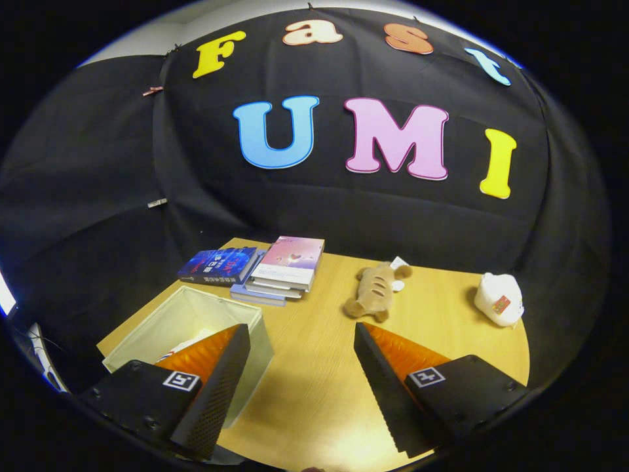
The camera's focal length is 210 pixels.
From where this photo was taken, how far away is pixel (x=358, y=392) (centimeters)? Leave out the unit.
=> 30.2
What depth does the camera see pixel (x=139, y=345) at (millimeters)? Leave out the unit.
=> 229
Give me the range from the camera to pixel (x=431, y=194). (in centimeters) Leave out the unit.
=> 64.7
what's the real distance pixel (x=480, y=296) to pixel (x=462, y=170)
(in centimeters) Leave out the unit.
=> 46.3
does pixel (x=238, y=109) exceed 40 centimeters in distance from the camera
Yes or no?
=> Yes
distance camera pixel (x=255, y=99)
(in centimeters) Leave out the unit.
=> 62.4
